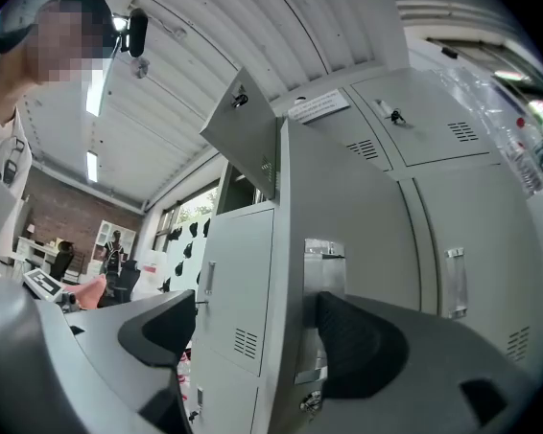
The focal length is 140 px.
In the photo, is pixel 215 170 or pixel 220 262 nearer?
pixel 220 262

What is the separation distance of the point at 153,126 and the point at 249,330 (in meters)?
2.539

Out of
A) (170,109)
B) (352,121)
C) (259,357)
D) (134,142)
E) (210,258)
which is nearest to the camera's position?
(259,357)

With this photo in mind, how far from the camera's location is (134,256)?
2873 mm

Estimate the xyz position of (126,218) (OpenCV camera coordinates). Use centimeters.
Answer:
(-409.7, 1.1, 294.3)

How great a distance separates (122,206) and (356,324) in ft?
16.811

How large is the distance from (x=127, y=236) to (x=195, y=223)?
114.29 inches

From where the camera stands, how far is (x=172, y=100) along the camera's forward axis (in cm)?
120.8

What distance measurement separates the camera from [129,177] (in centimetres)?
237.1

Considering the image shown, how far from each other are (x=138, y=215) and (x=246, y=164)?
4888mm

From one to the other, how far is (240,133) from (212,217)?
346mm

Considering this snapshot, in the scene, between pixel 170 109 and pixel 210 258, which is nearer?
pixel 210 258

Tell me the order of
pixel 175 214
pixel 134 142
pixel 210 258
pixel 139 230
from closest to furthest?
pixel 210 258
pixel 134 142
pixel 175 214
pixel 139 230

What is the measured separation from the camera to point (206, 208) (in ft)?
6.791

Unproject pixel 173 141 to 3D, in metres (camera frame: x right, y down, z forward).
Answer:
(-1.451, -1.172, 1.759)

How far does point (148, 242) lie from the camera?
2863 millimetres

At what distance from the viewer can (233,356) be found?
0.876ft

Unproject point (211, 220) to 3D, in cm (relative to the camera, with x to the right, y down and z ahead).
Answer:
(-23.1, 1.4, 52.9)

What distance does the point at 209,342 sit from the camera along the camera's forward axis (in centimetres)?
31.8

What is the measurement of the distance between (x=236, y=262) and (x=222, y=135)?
0.316 m

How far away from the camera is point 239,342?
10.98 inches

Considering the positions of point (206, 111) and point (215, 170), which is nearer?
point (206, 111)

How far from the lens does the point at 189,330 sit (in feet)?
0.211
